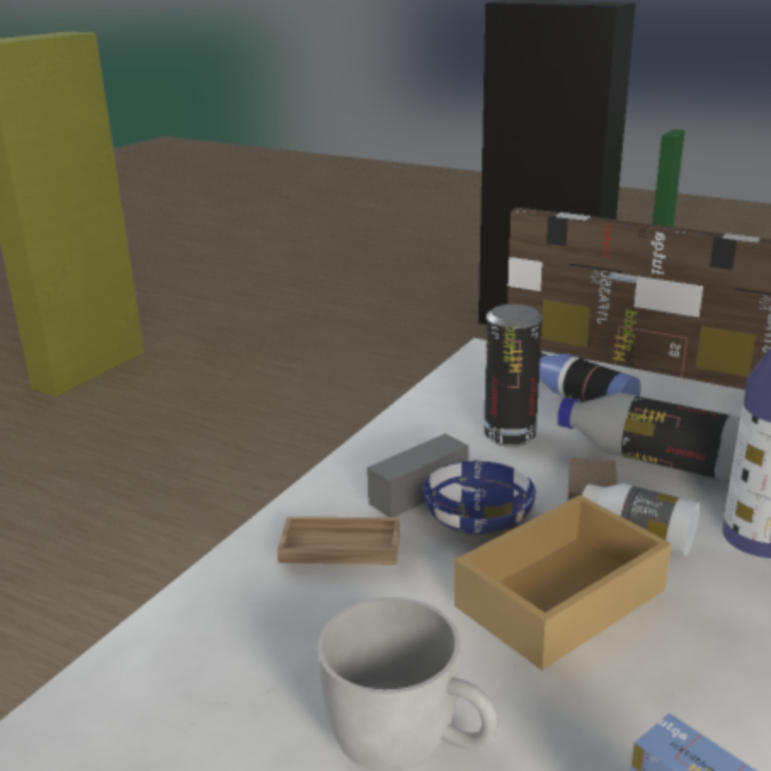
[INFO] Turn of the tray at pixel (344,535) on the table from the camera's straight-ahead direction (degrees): 85
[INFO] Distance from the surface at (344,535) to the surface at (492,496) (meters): 0.140
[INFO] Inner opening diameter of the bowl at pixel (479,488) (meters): 0.093
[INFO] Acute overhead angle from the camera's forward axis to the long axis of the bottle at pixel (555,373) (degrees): 44
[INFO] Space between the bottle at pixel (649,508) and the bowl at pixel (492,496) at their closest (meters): 0.038
